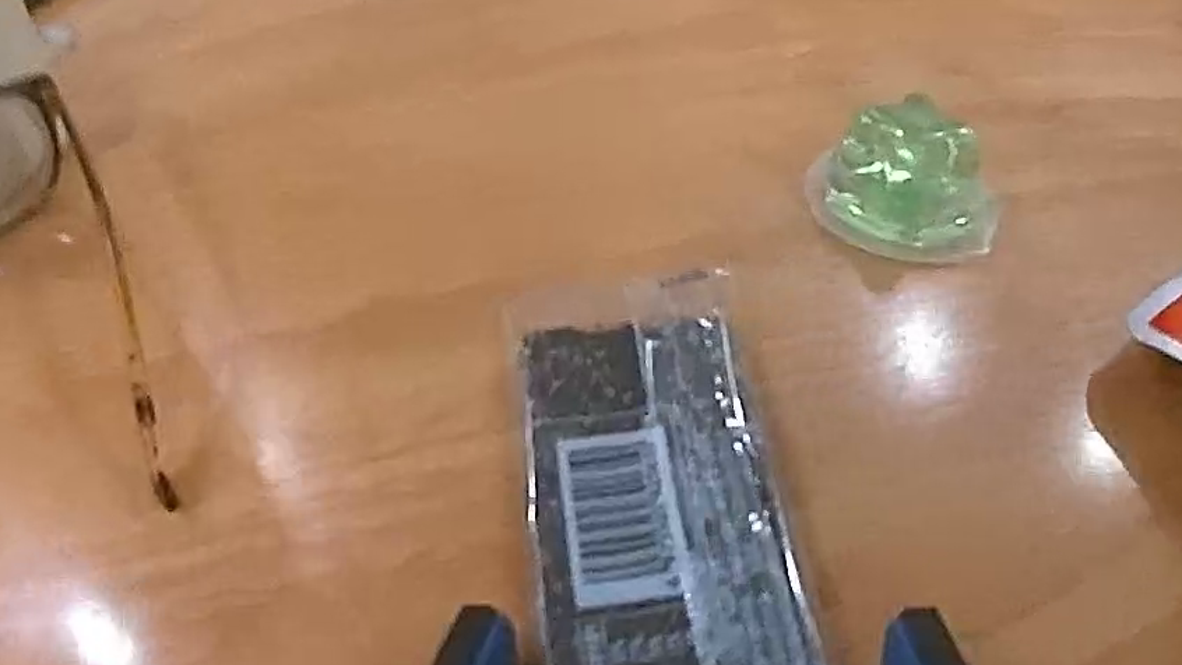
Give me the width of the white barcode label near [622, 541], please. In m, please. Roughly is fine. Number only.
0.02
